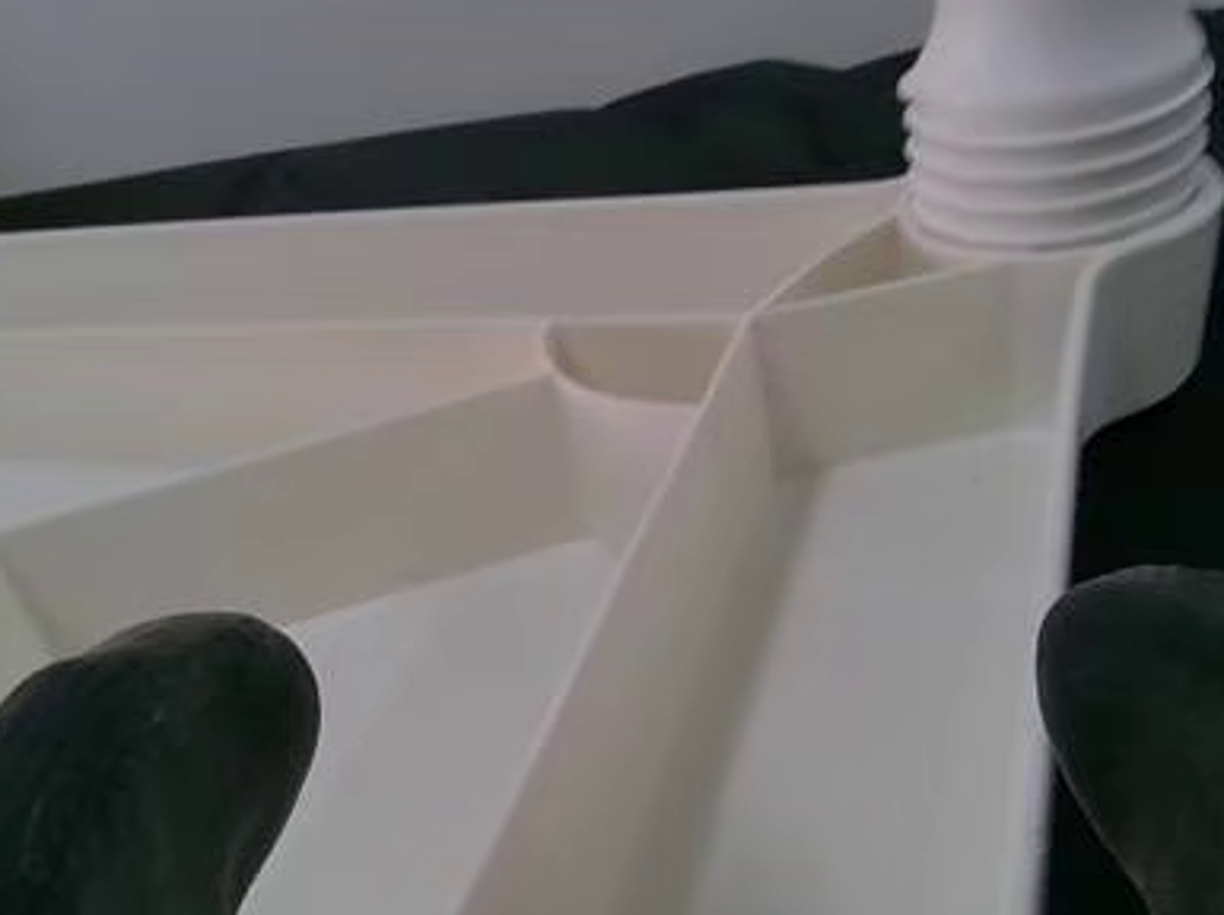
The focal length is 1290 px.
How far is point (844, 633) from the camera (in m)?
0.21
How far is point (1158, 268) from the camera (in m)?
0.23
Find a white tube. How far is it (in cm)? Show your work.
Location: (1057, 90)
Edges: (936, 15), (1190, 15)
Apparent size = 1190 - 936 = 254 px
True size: about 4.3 cm
Distance = focal length * true size / apparent size = 1290 * 4.3 / 254 = 21.8 cm
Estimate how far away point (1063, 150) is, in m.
0.22
